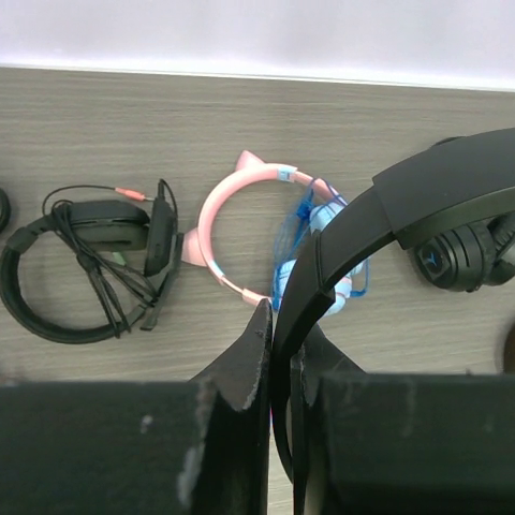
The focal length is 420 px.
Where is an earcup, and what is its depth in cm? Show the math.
Position in the image: (455, 260)
Edge pixels: (423, 275), (494, 248)
Span in pixels = √((494 - 423)² + (275 - 248)²) = 76 px
Real span ≈ 9.0 cm
Depth = focal length × real span / span in pixels = 420 × 9.0 / 76 = 49.7 cm
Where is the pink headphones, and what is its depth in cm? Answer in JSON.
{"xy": [252, 171], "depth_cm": 52.6}
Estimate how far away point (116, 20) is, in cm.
50.2
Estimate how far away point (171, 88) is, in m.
0.569
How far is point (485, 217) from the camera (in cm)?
7.1
